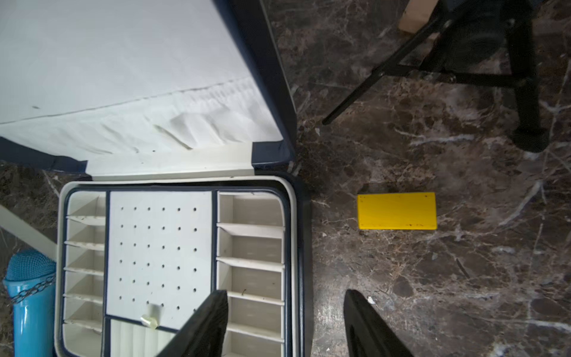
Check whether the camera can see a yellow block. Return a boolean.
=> true
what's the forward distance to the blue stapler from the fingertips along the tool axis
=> This photo doesn't show any blue stapler.
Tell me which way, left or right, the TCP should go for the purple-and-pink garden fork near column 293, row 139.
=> I can't find the purple-and-pink garden fork in this picture.
